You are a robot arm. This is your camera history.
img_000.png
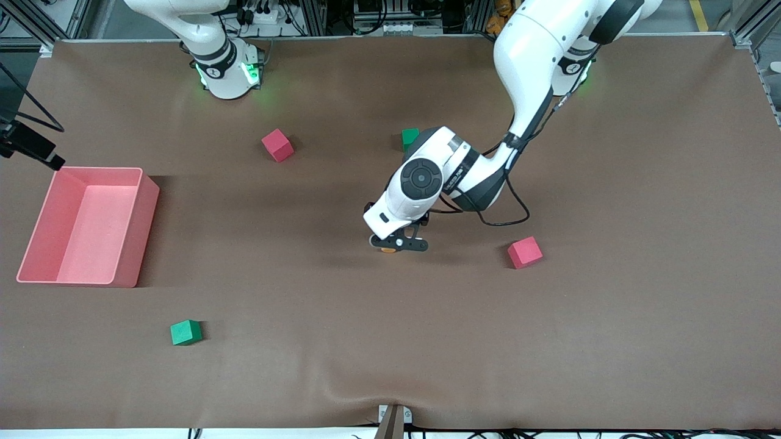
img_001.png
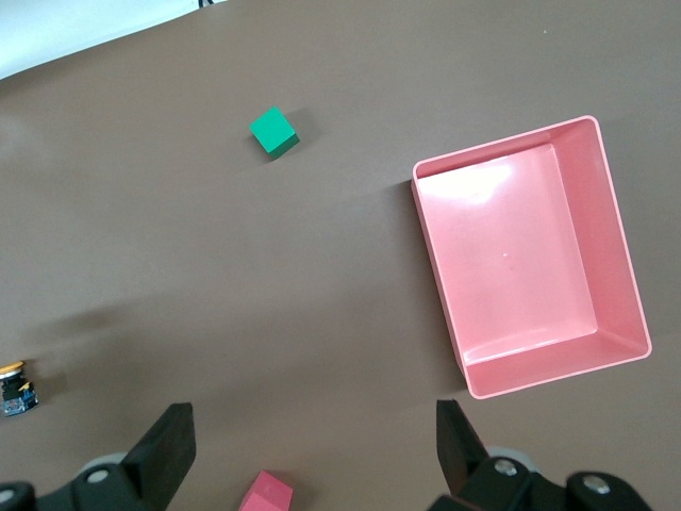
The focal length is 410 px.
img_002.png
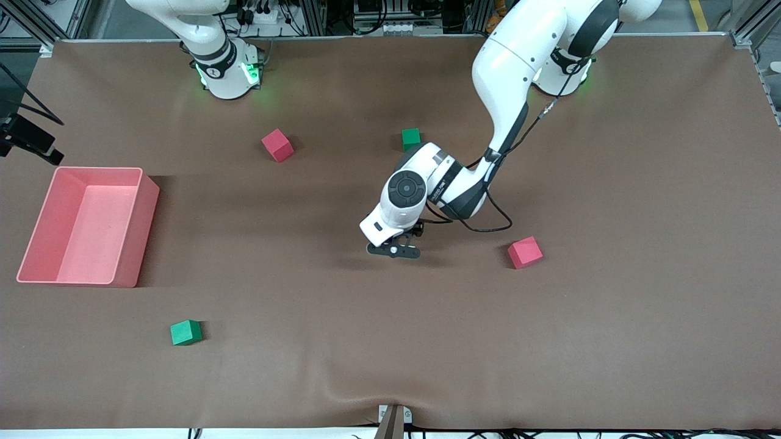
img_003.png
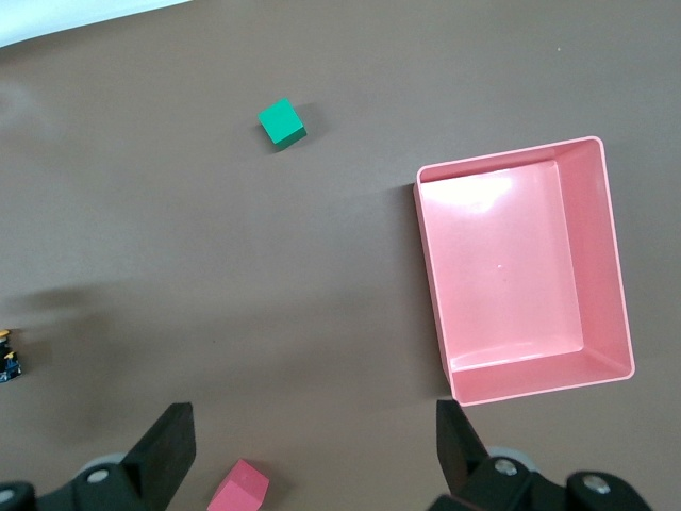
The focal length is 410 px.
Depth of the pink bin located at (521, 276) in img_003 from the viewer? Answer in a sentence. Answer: The pink bin located at (521, 276) in img_003 is at a depth of 62.9 centimetres.
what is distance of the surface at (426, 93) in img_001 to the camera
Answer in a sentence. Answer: From the lens, the surface at (426, 93) in img_001 is about 61.2 centimetres away.
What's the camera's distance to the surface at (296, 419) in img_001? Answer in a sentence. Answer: The surface at (296, 419) in img_001 lies at roughly 65.1 centimetres from the camera.
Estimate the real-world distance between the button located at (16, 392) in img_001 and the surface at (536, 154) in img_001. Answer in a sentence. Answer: The segment joining the button located at (16, 392) in img_001 and the surface at (536, 154) in img_001 has a length of 88.3 centimetres.
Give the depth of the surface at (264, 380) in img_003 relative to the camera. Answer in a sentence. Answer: In camera coordinates, the surface at (264, 380) in img_003 has a depth of 65.0 centimetres.
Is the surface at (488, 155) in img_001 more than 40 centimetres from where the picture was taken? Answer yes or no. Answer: Yes.
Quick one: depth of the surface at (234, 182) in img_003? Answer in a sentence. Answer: The distance between the lens and the surface at (234, 182) in img_003 is 63.2 centimetres.
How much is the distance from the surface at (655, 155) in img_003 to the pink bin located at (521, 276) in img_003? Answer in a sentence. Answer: The direct distance between the surface at (655, 155) in img_003 and the pink bin located at (521, 276) in img_003 works out to 26.7 centimetres.
